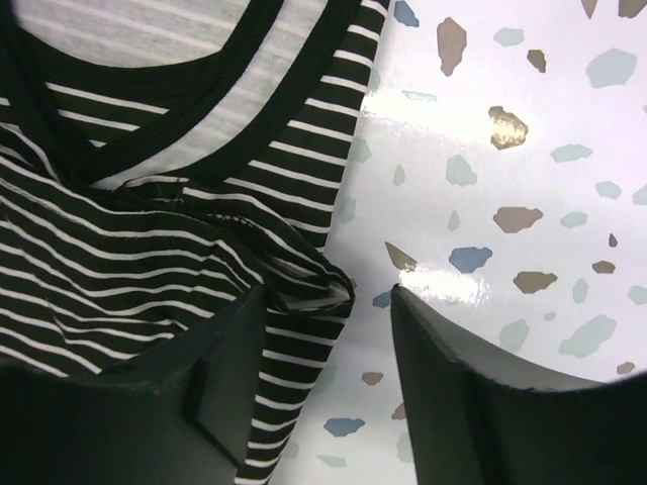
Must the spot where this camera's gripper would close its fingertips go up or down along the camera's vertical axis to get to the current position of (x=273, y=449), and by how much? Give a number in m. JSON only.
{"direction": "down", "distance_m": 0.070}

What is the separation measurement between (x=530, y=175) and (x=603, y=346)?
0.091 metres

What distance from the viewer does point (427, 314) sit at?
0.363 feet

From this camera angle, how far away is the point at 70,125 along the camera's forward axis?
0.160 metres

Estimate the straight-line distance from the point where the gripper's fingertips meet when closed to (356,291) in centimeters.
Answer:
3.4

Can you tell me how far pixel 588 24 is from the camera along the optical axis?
0.507ft

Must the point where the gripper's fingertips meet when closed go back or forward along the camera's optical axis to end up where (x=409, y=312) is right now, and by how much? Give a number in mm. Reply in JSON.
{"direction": "back", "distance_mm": 38}

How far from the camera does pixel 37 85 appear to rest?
156 millimetres

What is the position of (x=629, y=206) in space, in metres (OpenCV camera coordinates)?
(0.130, -0.018, 0.171)

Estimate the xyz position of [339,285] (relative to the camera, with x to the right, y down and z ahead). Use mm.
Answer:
(3, 15, 166)

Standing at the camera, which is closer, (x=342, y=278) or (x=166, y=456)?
(x=166, y=456)

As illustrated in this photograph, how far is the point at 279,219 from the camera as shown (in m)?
0.160

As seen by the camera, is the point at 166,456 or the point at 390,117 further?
the point at 390,117

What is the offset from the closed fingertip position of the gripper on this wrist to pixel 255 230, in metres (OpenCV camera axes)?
(-0.030, -0.025, 0.013)

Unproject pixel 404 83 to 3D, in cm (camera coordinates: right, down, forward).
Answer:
(3.0, -6.7, 16.0)

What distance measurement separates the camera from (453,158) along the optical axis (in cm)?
16.7

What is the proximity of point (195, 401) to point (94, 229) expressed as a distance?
117 millimetres

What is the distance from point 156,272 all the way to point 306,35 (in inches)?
4.44

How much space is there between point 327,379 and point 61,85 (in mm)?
170

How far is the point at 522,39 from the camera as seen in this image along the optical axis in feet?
0.512

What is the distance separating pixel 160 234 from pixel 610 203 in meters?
0.190

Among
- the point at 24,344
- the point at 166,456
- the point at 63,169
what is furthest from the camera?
the point at 24,344

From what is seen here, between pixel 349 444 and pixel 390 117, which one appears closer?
pixel 390 117

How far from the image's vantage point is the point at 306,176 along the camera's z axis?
0.533 ft

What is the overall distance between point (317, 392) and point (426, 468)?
0.109m

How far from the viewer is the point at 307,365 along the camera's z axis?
0.168m

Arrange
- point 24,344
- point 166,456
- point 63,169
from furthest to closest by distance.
point 24,344
point 63,169
point 166,456
